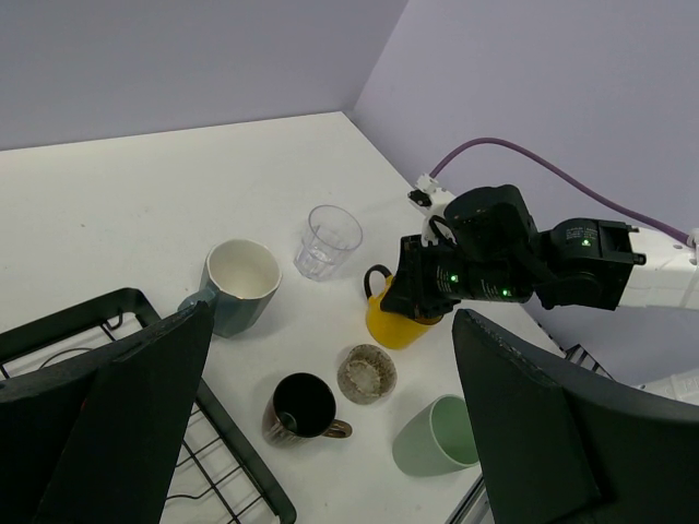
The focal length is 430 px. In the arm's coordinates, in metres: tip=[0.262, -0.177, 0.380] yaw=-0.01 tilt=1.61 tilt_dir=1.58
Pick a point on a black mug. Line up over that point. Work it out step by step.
Black mug: pixel (299, 414)
Going straight down, the gripper lands at: (181, 519)
Offset right in the image ≈ 0.098 m
Offset up in the image ≈ 0.110 m
Image right, in the arm's axes = (cos(yaw), sin(yaw)) = (cos(-0.01), sin(-0.01)) = (1.000, -0.010)
Image up, in the arm's axes = (-sin(yaw), cos(yaw)) = (0.010, 1.000)
Move = offset right * image right + offset up * image up = 0.098 * (1.000, -0.010) + 0.110 * (0.010, 1.000) = (0.099, 0.109) m
Goal = tip + move = (0.262, -0.177) + (0.099, 0.109) = (0.361, -0.068) m
Distance to move = sqrt(0.099^2 + 0.109^2) = 0.147 m
Already lined up (within 0.02 m)? 0.147 >= 0.02, so no
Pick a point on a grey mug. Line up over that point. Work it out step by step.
Grey mug: pixel (241, 277)
Going straight down, the gripper lands at: (181, 519)
Offset right in the image ≈ -0.003 m
Offset up in the image ≈ 0.239 m
Image right, in the arm's axes = (cos(yaw), sin(yaw)) = (cos(-0.01), sin(-0.01)) = (1.000, -0.010)
Image up, in the arm's axes = (-sin(yaw), cos(yaw)) = (0.010, 1.000)
Move = offset right * image right + offset up * image up = -0.003 * (1.000, -0.010) + 0.239 * (0.010, 1.000) = (-0.001, 0.239) m
Goal = tip + move = (0.262, -0.177) + (-0.001, 0.239) = (0.261, 0.062) m
Distance to move = sqrt((-0.001)^2 + 0.239^2) = 0.239 m
Already lined up (within 0.02 m)? 0.239 >= 0.02, so no
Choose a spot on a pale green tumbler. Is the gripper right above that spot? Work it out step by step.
Pale green tumbler: pixel (435, 444)
Going straight down, the gripper lands at: (181, 519)
Offset right in the image ≈ 0.225 m
Offset up in the image ≈ 0.072 m
Image right, in the arm's axes = (cos(yaw), sin(yaw)) = (cos(-0.01), sin(-0.01)) = (1.000, -0.010)
Image up, in the arm's axes = (-sin(yaw), cos(yaw)) = (0.010, 1.000)
Move = offset right * image right + offset up * image up = 0.225 * (1.000, -0.010) + 0.072 * (0.010, 1.000) = (0.226, 0.070) m
Goal = tip + move = (0.262, -0.177) + (0.226, 0.070) = (0.488, -0.107) m
Distance to move = sqrt(0.226^2 + 0.070^2) = 0.237 m
Lined up (within 0.02 m)? 0.237 >= 0.02, so no
